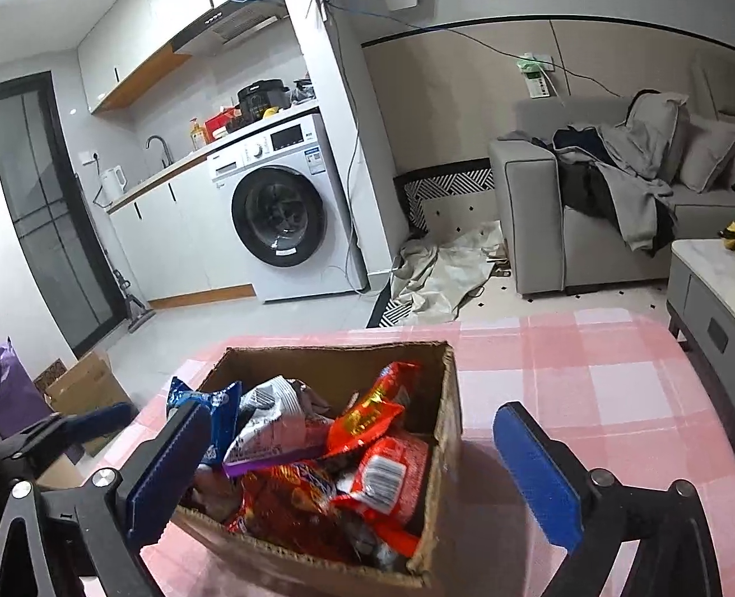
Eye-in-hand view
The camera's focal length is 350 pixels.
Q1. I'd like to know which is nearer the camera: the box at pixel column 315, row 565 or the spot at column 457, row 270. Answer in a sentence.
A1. Between the spot at column 457, row 270 and the box at pixel column 315, row 565, the nearer to the camera turns out to be the box at pixel column 315, row 565.

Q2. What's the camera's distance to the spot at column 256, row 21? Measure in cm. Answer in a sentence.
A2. The camera is separated from the spot at column 256, row 21 by 160.0 cm.

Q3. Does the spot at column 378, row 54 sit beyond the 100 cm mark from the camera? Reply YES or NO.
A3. YES

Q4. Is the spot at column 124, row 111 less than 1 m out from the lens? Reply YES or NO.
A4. NO

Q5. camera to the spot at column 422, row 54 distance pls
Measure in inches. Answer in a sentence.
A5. The spot at column 422, row 54 has a depth from the camera of 64.4 in.

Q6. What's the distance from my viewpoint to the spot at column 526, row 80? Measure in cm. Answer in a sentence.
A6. Relative to the camera, the spot at column 526, row 80 sits at a depth of 150.8 cm.

